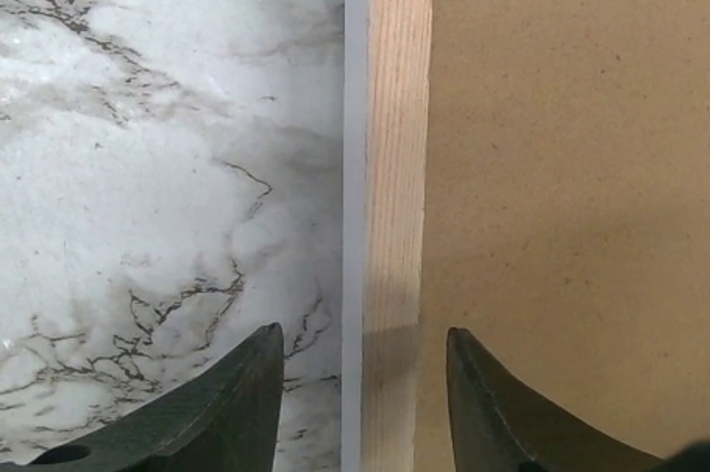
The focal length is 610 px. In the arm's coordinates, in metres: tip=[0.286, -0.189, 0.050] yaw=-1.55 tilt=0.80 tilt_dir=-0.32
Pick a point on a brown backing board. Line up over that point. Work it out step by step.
Brown backing board: pixel (656, 179)
Spot straight below the gripper: (364, 341)
Gap right in the image ≈ 0.086 m
Gap up in the image ≈ 0.039 m
Image right, in the arm's axes = (cos(yaw), sin(yaw)) = (cos(-1.55), sin(-1.55)) = (0.021, -1.000)
Image up, in the arm's axes = (-sin(yaw), cos(yaw)) = (1.000, 0.021)
Move = gap right × image right + gap up × image up = 0.086 × (0.021, -1.000) + 0.039 × (1.000, 0.021) = (0.041, -0.085) m
New position = tip + move = (0.286, -0.189) + (0.041, -0.085) = (0.327, -0.274) m
Length of the move = √(0.041² + (-0.085)²) = 0.094 m
Already lined up (within 0.02 m)? 0.094 ≥ 0.02, so no
